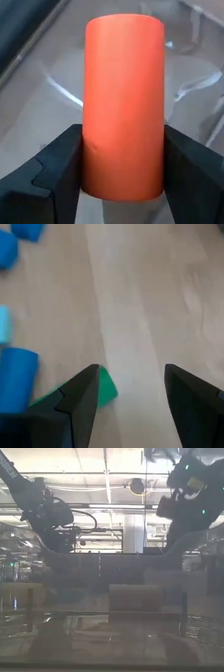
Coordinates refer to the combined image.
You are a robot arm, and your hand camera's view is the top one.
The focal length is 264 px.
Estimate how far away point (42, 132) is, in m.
0.160
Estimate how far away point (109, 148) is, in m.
0.087
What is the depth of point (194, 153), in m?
0.078
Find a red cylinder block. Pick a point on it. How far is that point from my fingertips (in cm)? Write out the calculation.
Where the fingertips would meet: pixel (121, 140), depth: about 11.0 cm
Red cylinder block: pixel (123, 100), depth: about 8.7 cm
Ahead = object depth - fingertip depth = 8.7 - 11.0 = -2.3 cm
Right of the fingertips: about -0.1 cm
Down from the fingertips: about -1.7 cm
Straight-line distance = sqrt(ahead^2 + right^2 + down^2) = sqrt((-2.3)^2 + (-0.1)^2 + (-1.7)^2) = 2.9 cm
